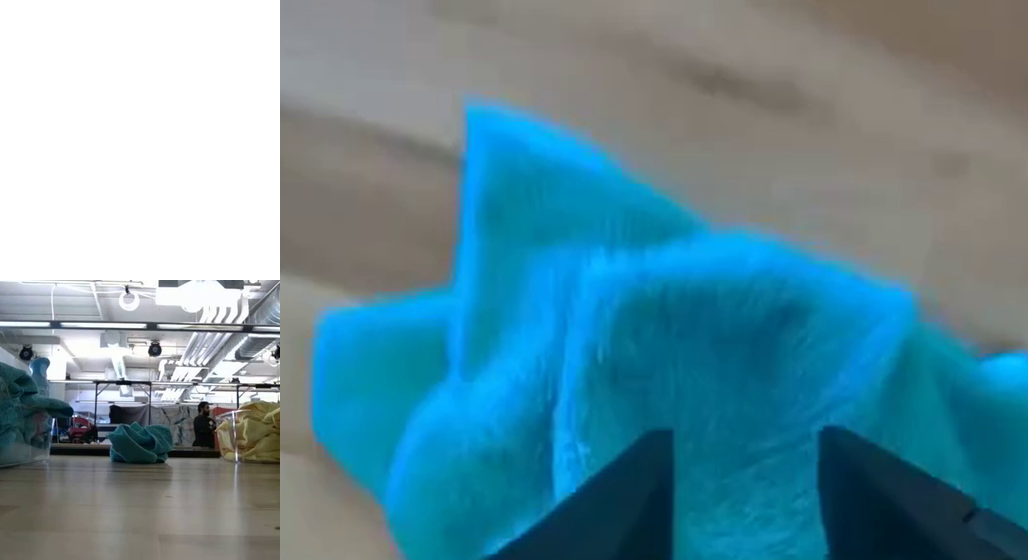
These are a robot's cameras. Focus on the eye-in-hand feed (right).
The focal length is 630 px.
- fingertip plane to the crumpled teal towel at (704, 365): 2.2 centimetres.
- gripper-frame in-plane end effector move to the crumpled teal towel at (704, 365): Left by 0.8 centimetres, then up by 0.7 centimetres.
